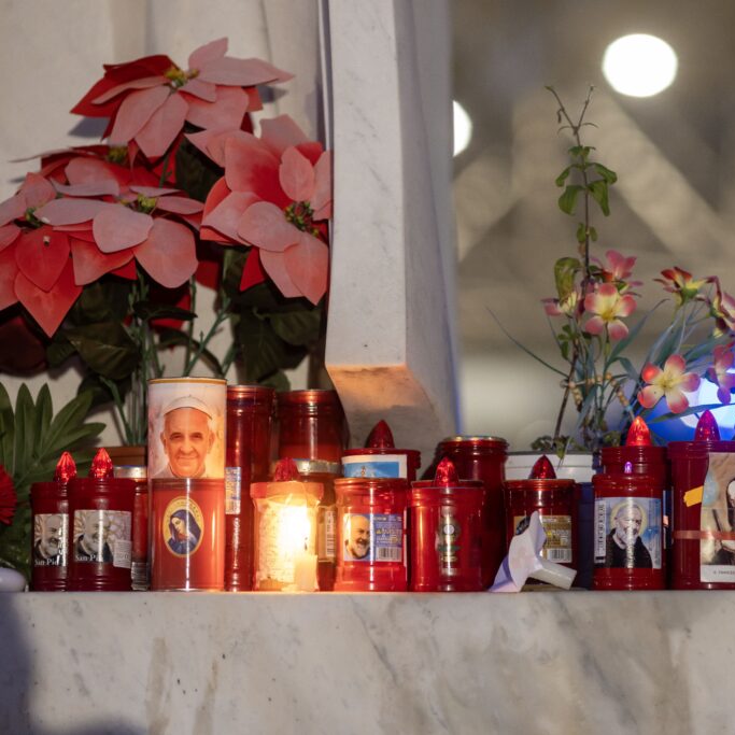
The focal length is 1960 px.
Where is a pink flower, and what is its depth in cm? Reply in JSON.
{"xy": [177, 96], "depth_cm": 178.6}
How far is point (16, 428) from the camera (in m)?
1.765
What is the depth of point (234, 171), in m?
1.740
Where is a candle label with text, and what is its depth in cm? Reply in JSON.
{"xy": [723, 519], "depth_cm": 158.3}
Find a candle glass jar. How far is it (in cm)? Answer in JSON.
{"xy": [243, 471], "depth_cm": 165.8}
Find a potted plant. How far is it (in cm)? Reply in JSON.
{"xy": [609, 328], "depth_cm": 172.6}
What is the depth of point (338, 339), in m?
1.660
